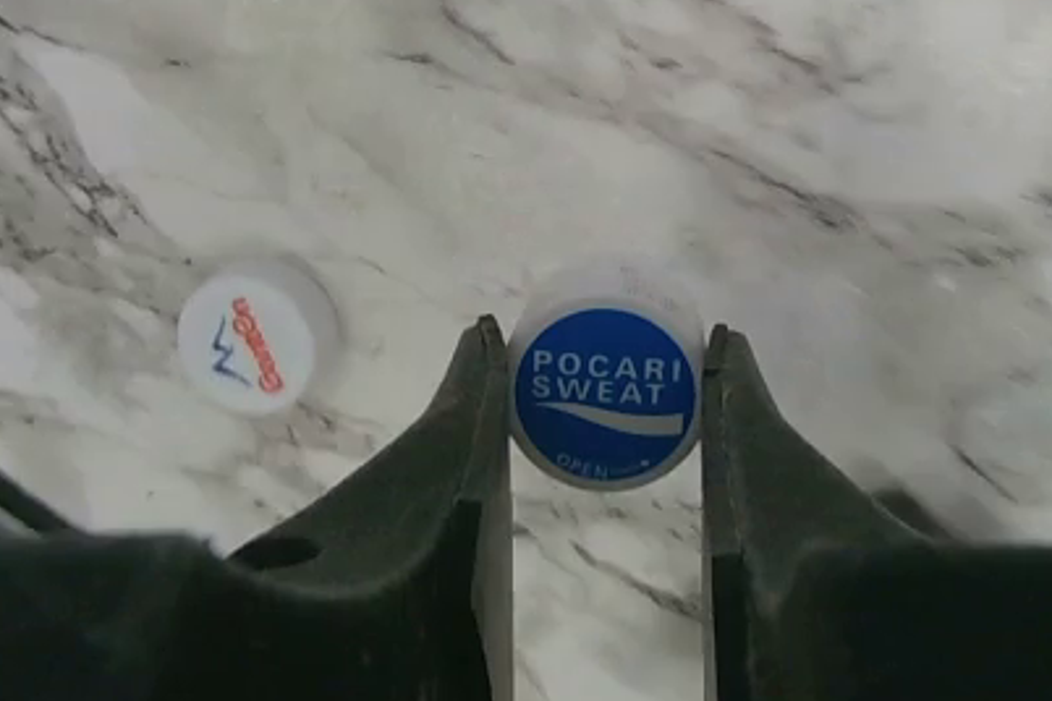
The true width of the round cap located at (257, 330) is 3.3 cm.
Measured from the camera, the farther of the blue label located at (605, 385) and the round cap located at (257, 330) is the round cap.
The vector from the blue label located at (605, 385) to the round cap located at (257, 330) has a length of 11.4 cm.
